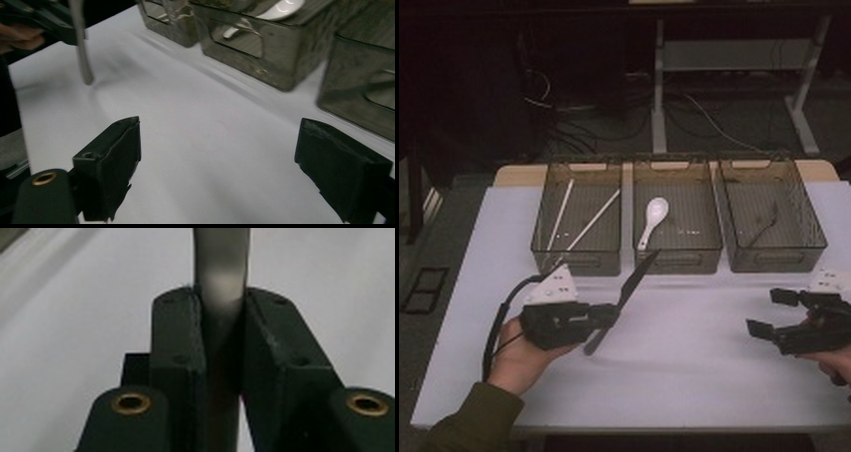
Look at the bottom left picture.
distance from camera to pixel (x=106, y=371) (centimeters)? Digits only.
20.6

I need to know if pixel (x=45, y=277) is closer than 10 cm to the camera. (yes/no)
no

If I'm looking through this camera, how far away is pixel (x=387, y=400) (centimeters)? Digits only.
7.3

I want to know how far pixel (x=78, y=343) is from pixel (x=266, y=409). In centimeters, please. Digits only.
14.6

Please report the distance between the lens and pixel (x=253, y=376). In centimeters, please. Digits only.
9.1

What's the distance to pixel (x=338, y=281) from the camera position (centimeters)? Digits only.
25.5

